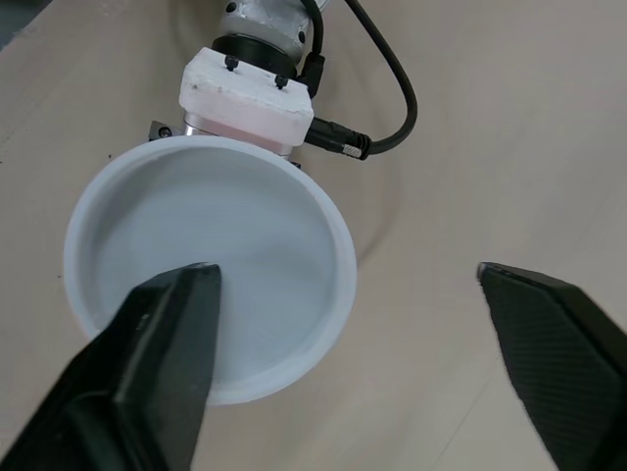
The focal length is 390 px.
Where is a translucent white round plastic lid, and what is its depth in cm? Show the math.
Location: (179, 201)
Endpoints: (85, 192), (339, 332)
Size in pixels = sqrt((339 - 85)**2 + (332 - 192)**2) = 290 px
Physical size ~ 7.1 cm
Depth = focal length * physical size / size in pixels = 390 * 7.1 / 290 = 9.5 cm
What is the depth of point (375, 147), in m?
0.173
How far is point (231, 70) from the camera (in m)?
0.125
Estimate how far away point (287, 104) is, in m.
0.118
